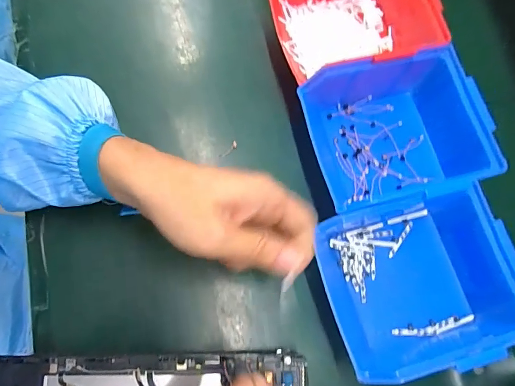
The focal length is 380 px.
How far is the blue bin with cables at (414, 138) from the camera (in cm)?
34.3
